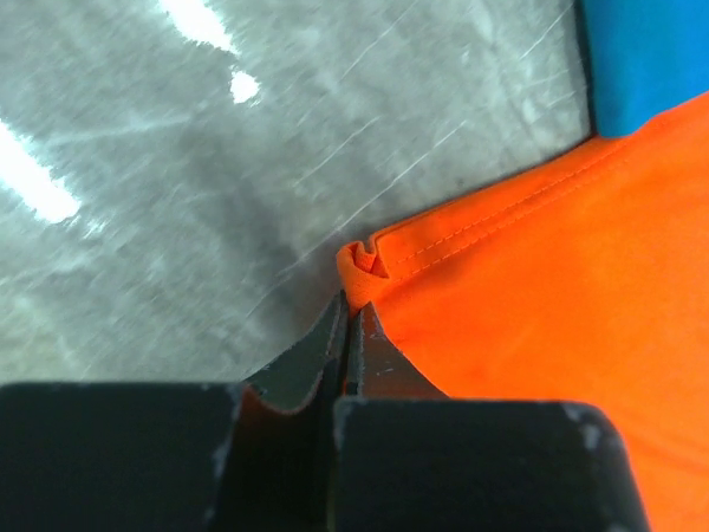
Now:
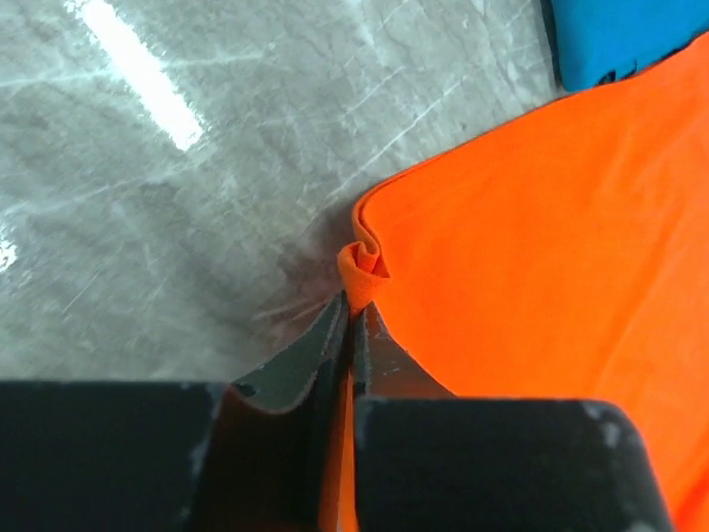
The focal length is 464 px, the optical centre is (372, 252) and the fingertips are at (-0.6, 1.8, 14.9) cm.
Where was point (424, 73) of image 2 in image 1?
[408, 123]
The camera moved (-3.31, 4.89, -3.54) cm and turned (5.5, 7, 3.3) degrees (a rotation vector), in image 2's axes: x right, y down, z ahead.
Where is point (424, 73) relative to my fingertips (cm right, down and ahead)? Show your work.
Same point in image 1: (408, 123)
Lens distortion: small
Without the rotation = (408, 123) rotated by (-5.5, -7, -3.3) degrees = (345, 170)
Parallax in y = 170 - 73 = 97 px
Pixels from centre = 170 - 252 = -82 px
Depth = (focal length × move down - pixels from centre × move ahead) / parallax = (464 × 4.89 - (-82) × (-3.54)) / 97 = (2268.96 - 290.28) / 97 = 1978.68 / 97 = 20.4 cm
Right of the camera = (x - centre x) × depth / focal length = (424 - 372) × 20.4 / 464 = 2.3 cm
Down from the camera = (y - centre y) × depth / focal length = (73 - 252) × 20.4 / 464 = -7.9 cm
From the fingertips = (right, down, depth) - fingertips = (2.3, -7.9, 20.4) - (-0.6, 1.8, 14.9) = (2.9, -9.7, 5.5) cm
Between the fingers? no
